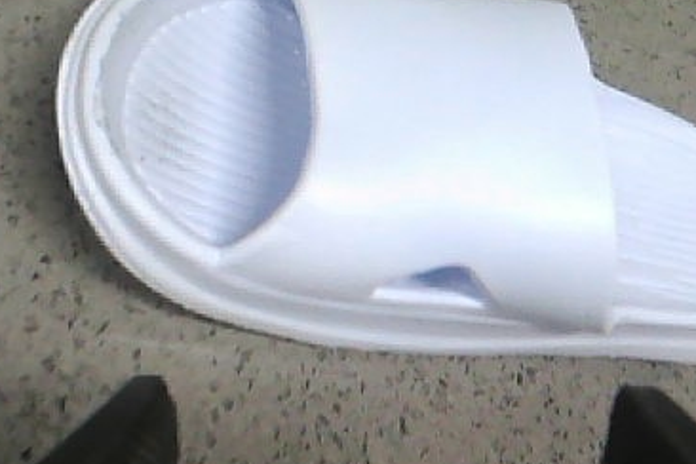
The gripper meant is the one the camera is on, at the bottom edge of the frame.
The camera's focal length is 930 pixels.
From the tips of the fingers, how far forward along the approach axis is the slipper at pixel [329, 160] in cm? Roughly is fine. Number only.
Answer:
9
